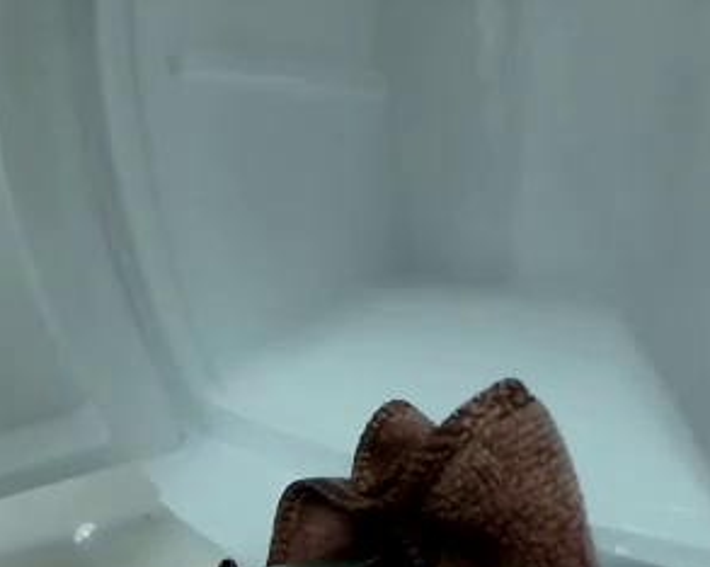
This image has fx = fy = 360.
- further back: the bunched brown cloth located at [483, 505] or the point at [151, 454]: The point at [151, 454].
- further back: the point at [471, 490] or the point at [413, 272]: The point at [413, 272].
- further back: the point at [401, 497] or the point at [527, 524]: The point at [401, 497].
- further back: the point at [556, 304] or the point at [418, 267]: The point at [418, 267].
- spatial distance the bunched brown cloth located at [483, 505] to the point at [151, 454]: 7.9 in.
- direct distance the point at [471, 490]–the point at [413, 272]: 8.6 in.
